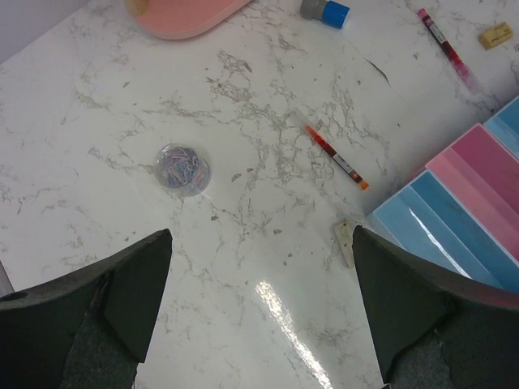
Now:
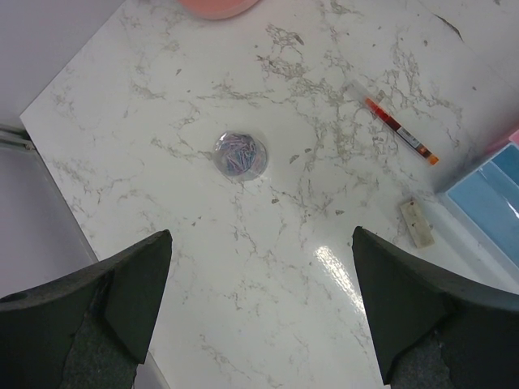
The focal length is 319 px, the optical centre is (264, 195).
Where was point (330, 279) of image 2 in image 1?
[265, 299]
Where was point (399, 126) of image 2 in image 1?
[335, 153]
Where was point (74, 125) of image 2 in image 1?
[0, 127]
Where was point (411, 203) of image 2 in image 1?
[344, 224]
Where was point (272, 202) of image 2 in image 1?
[212, 219]
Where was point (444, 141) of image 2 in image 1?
[374, 169]
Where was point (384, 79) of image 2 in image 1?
[323, 110]
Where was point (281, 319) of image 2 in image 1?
[213, 342]
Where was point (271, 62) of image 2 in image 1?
[220, 85]
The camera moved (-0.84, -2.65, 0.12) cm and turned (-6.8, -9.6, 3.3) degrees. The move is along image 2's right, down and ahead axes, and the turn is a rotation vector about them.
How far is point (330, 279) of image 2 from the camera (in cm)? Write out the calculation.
Same point in image 1: (265, 299)
Lens distortion: small
With the camera's turn undone = (265, 299) rotated by (6.8, 9.6, -3.3) degrees = (323, 258)
Disparity in y = 258 - 279 = -21 px
Pixels from centre = 258 - 195 = 63 px
Depth = (focal length * move down - pixels from centre * move ahead) / disparity = (319 * (-2.65) - 63 * 0.12) / (-21) = (-845.35 - 7.56) / (-21) = -852.91 / (-21) = 40.6 cm
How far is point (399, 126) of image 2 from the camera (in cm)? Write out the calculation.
Same point in image 1: (335, 153)
Lens distortion: small
With the camera's turn undone = (335, 153) rotated by (6.8, 9.6, -3.3) degrees = (392, 104)
Disparity in y = 104 - 126 = -22 px
Pixels from centre = 104 - 195 = -91 px
Depth = (focal length * move down - pixels from centre * move ahead) / disparity = (319 * (-2.65) - (-91) * 0.12) / (-22) = (-845.35 - (-10.92)) / (-22) = -834.43 / (-22) = 37.9 cm
